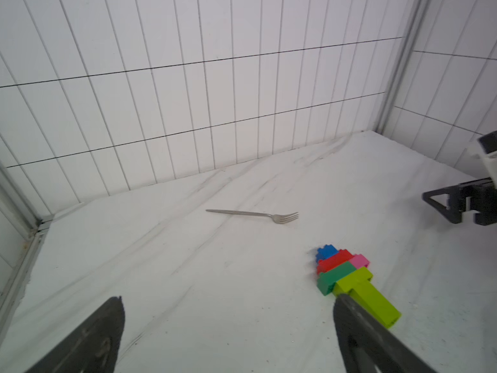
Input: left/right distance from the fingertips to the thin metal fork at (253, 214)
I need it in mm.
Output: 69 mm to the right
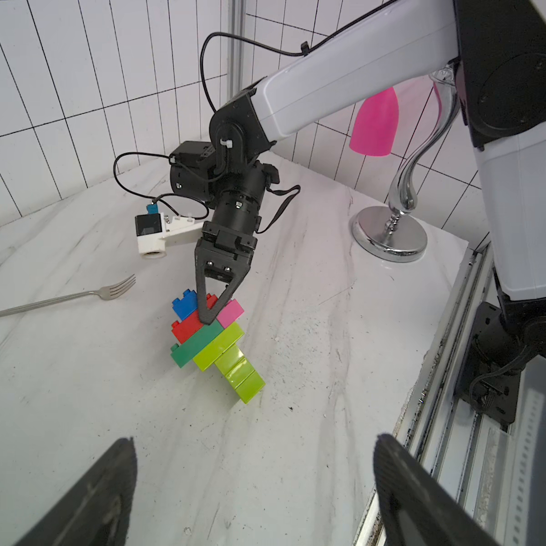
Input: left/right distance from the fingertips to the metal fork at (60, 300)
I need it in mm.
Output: 267 mm to the left
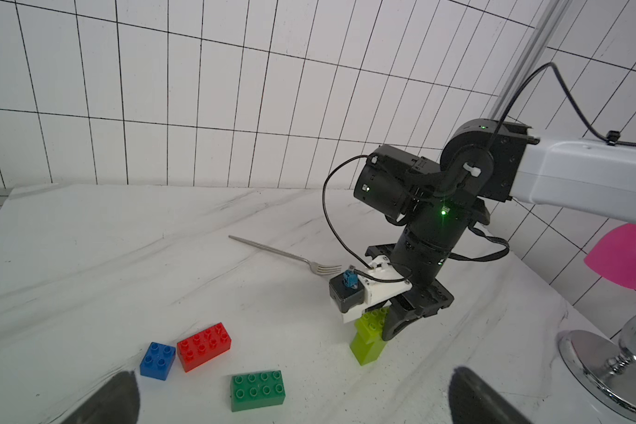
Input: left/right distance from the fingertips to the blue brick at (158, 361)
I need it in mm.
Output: 149 mm to the left
